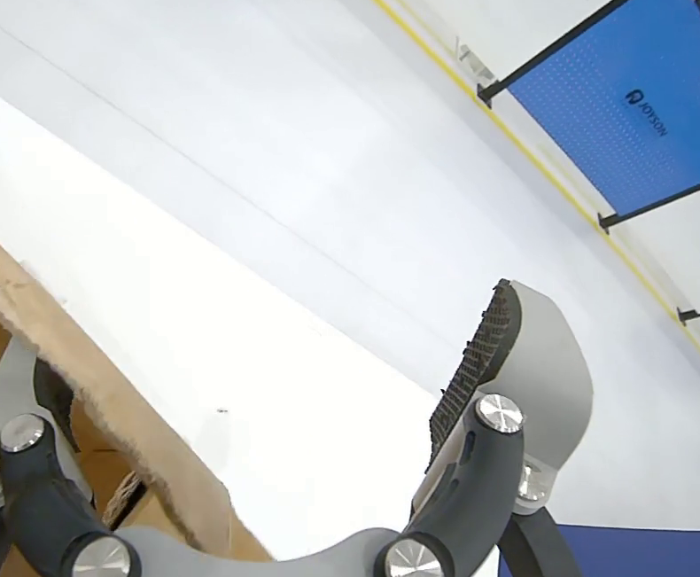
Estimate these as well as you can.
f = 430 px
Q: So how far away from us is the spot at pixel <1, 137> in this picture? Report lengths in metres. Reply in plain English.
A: 0.31m from the camera.
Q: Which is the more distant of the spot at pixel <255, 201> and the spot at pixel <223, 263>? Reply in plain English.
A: The spot at pixel <255, 201> is deeper.
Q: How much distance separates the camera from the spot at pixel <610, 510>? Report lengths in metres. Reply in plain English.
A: 2.13m, roughly.
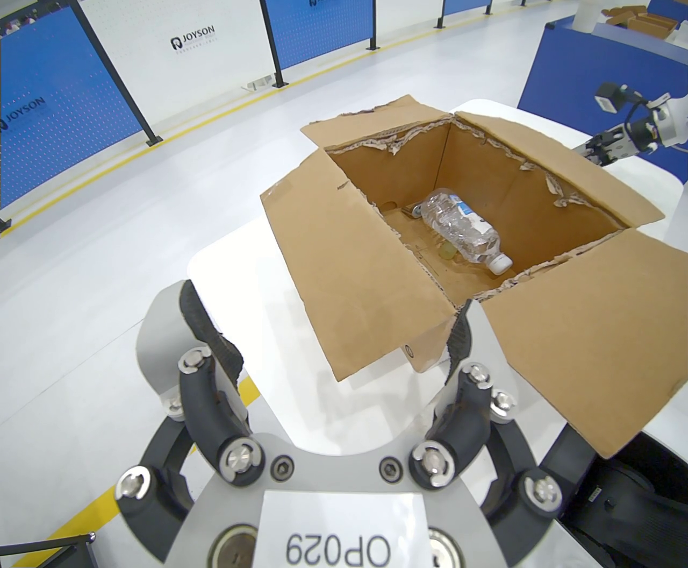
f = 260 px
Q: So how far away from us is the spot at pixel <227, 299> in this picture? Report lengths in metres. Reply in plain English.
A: 0.43m from the camera.
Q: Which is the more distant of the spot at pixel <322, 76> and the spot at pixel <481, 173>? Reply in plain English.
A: The spot at pixel <322, 76> is deeper.
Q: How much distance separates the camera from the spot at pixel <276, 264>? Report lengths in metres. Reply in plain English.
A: 0.46m, roughly.
